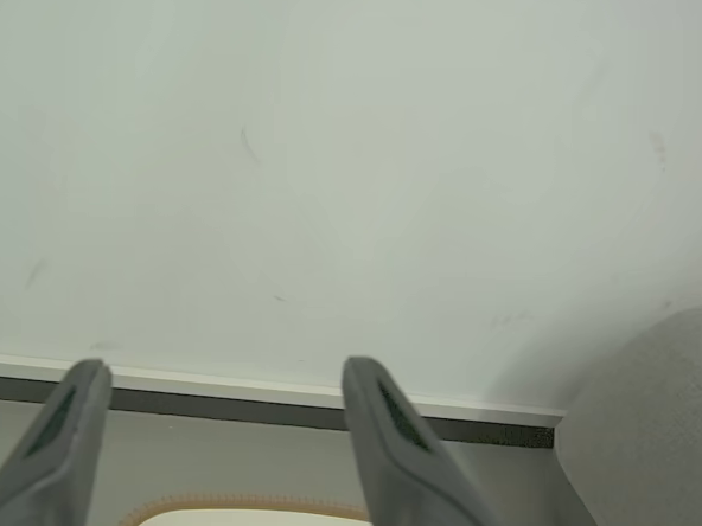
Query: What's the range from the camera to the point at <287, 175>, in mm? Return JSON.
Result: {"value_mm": 613}
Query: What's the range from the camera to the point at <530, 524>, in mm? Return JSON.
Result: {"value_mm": 757}
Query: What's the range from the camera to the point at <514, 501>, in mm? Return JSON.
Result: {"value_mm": 790}
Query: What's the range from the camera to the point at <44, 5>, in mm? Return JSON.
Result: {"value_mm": 480}
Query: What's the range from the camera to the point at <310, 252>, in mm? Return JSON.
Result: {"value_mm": 664}
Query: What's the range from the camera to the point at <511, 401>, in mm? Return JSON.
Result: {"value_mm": 857}
